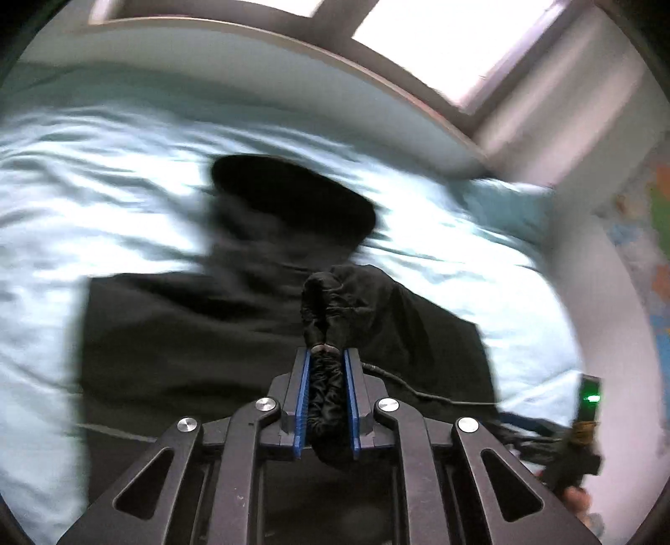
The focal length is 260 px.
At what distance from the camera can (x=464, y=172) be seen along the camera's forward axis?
744 mm

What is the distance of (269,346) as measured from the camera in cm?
28.4

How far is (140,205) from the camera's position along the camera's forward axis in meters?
0.29

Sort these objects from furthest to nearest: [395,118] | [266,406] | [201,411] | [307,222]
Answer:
[395,118], [307,222], [201,411], [266,406]

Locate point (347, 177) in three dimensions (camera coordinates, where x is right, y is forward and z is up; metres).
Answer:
(0.039, 0.550, 0.244)

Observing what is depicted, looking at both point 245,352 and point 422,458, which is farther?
point 245,352

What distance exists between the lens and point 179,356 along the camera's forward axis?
0.742 feet

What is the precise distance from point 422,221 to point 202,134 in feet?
1.78

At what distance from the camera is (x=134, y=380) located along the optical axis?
7.30 inches

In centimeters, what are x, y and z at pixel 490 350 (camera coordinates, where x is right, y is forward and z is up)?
(35.0, 47.6, -14.2)

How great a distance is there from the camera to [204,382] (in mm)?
229

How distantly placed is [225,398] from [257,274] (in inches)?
5.87

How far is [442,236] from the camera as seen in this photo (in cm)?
60.6

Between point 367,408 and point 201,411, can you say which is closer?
point 367,408

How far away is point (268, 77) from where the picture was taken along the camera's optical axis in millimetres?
451

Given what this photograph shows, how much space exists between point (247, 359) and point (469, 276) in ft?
1.73

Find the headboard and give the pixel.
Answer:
[292,63]

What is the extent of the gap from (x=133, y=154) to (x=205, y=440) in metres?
0.48
